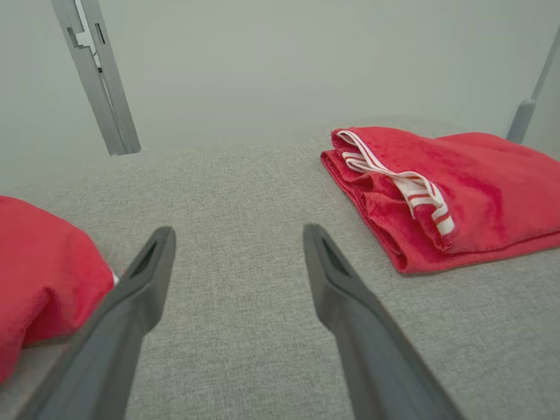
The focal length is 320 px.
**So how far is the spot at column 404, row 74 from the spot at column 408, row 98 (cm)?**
about 6.0 cm

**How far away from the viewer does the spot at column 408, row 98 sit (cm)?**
about 78.2 cm

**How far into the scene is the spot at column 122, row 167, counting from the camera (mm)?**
about 369 mm

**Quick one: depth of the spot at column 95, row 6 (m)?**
about 0.522 m

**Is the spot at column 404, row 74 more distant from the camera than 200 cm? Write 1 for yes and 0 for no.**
0

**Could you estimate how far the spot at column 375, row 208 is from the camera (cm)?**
about 26.6 cm

